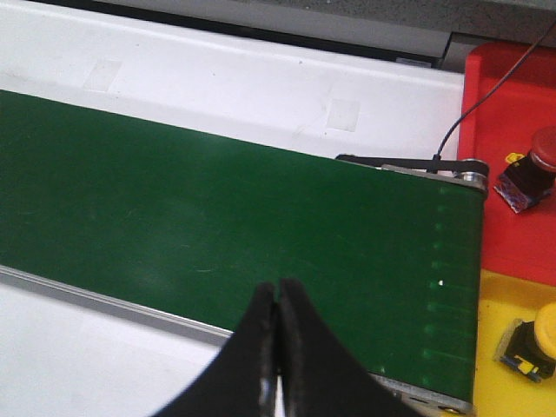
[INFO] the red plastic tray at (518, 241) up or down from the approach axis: down
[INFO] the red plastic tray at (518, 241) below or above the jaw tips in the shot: above
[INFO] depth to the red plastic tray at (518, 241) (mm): 369
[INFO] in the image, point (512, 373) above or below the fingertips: below
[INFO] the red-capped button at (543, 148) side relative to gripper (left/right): right
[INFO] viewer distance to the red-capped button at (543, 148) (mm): 329
